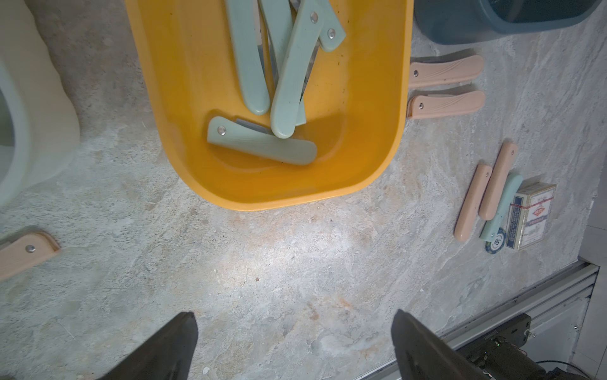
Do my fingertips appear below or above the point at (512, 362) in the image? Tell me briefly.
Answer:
The fingertips appear above the point at (512, 362) in the image.
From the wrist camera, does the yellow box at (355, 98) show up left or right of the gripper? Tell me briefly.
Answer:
I'm going with right.
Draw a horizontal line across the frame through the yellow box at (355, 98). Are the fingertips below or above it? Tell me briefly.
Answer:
The fingertips appear below the yellow box at (355, 98) in the frame.
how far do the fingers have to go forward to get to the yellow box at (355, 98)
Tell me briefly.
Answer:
Still 15.2 cm.
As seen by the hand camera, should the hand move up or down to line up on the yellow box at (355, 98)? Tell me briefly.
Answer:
Head up to aim at the yellow box at (355, 98).
